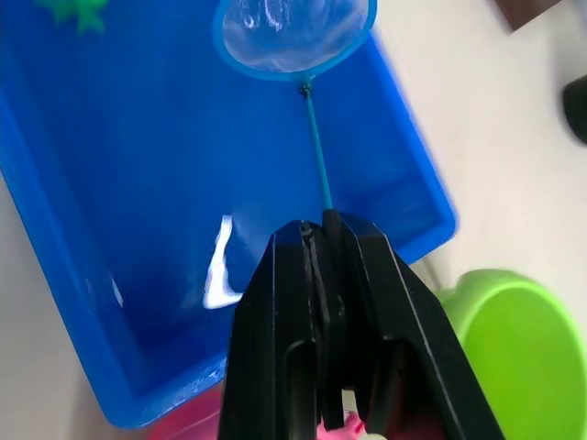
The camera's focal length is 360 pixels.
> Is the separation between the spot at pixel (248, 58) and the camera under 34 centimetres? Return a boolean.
true
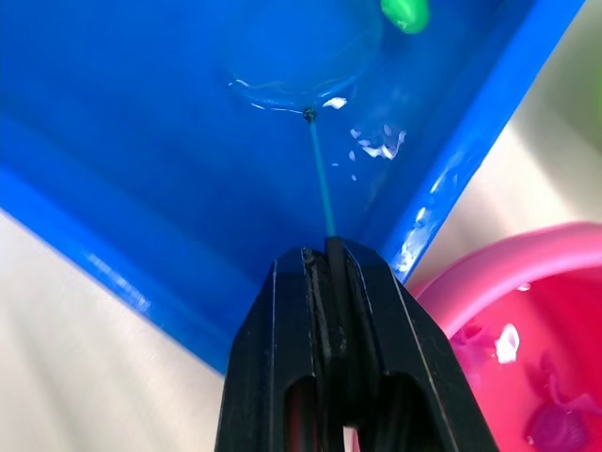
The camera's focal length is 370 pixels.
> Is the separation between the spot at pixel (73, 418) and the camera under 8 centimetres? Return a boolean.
false
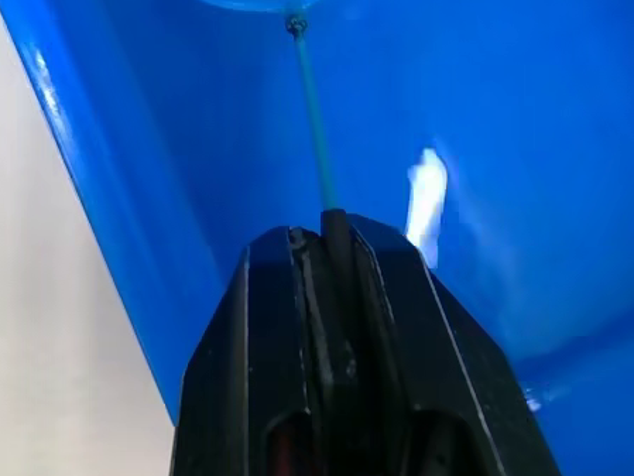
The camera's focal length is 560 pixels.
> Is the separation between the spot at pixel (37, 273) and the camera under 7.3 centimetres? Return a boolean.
false
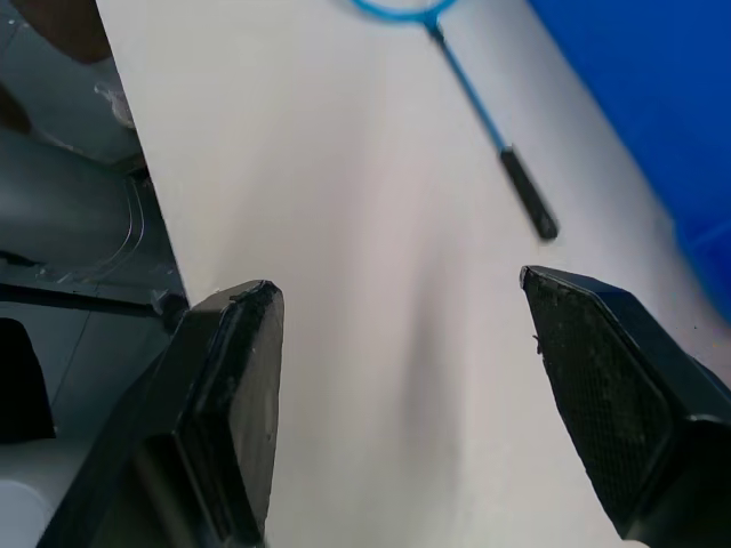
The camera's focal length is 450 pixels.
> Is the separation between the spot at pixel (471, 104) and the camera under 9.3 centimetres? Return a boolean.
false
